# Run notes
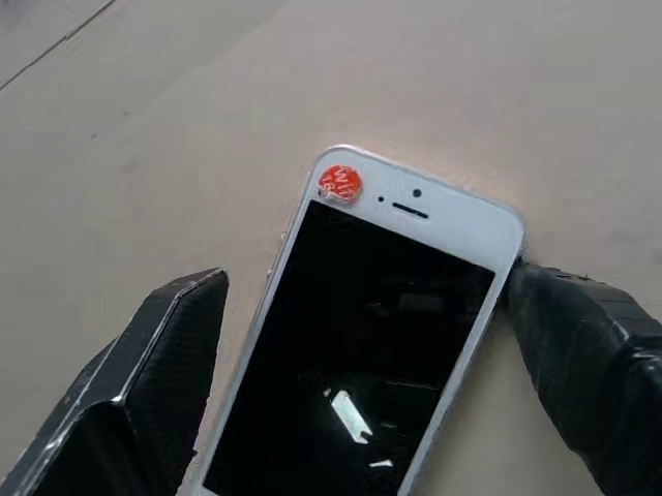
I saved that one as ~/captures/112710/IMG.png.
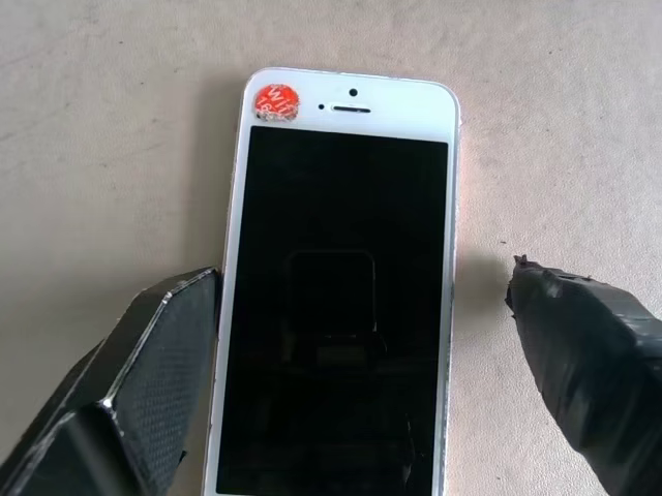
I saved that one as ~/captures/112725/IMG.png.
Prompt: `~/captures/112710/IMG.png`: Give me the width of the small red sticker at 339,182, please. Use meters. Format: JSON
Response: {"result_m": 0.012}

